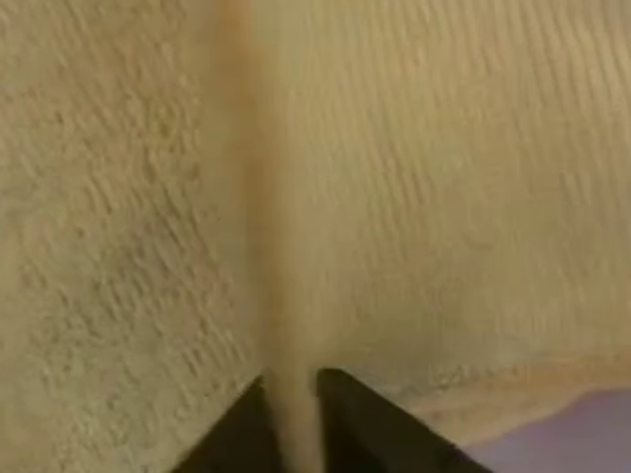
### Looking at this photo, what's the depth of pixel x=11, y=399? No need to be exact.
4 in

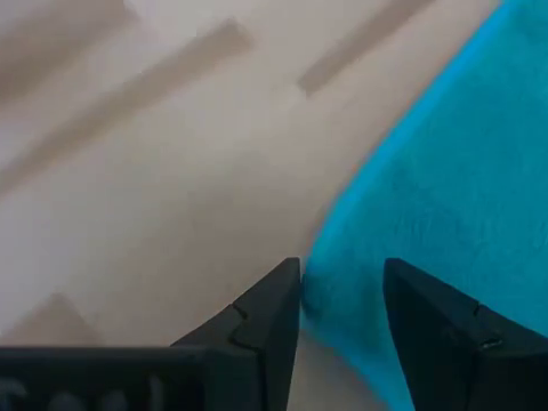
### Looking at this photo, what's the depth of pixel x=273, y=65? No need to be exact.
5 in

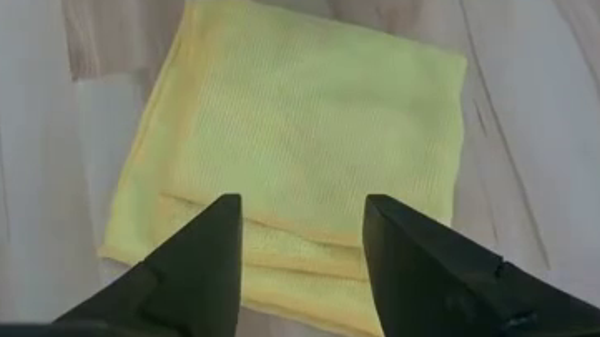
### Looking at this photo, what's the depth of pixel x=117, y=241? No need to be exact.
11 in

